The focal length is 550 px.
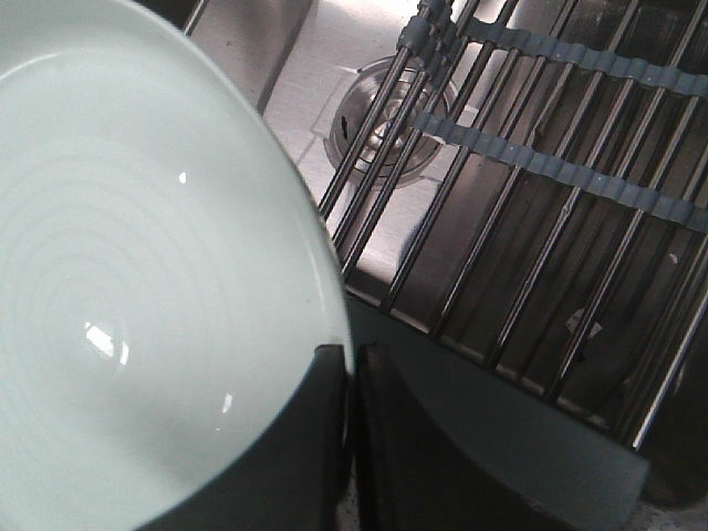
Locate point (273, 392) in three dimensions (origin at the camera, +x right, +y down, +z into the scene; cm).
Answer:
(-1.9, 3.5, 13.2)

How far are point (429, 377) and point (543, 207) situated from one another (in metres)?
0.168

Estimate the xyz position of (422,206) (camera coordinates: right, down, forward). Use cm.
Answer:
(5.4, -3.4, 42.7)

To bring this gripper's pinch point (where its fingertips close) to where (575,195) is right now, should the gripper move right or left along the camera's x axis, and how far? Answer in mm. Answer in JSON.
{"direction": "right", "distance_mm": 135}

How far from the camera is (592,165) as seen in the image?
1.087ft

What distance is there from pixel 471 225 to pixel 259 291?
0.287m

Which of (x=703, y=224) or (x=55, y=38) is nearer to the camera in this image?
(x=55, y=38)

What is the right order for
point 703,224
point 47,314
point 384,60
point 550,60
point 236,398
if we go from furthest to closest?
point 384,60 → point 550,60 → point 703,224 → point 47,314 → point 236,398

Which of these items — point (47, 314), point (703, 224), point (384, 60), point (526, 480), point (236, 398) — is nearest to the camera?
point (236, 398)

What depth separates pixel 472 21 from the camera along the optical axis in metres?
0.365

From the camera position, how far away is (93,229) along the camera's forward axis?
0.156 meters

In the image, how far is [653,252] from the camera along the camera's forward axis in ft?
1.071

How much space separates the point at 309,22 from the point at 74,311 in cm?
42.3

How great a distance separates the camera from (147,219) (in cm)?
15.0

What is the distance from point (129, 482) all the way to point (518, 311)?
0.808 feet

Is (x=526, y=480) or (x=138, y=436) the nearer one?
(x=138, y=436)

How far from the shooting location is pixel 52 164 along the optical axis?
0.525 feet

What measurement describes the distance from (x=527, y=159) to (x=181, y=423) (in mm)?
274

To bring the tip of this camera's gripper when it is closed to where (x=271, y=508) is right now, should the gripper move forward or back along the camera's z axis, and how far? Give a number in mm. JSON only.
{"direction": "back", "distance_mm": 60}

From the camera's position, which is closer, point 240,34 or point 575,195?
point 575,195

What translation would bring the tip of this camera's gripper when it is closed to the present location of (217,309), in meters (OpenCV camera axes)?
(-0.035, -0.014, 0.021)

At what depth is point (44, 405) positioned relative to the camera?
0.157 metres

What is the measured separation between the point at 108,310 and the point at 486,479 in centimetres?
12.0

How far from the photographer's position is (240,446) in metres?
0.133

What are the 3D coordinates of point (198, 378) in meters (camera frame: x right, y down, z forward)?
(-0.040, 0.034, 0.142)

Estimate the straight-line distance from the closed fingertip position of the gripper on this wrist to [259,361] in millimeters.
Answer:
28

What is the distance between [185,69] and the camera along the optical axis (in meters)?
0.127
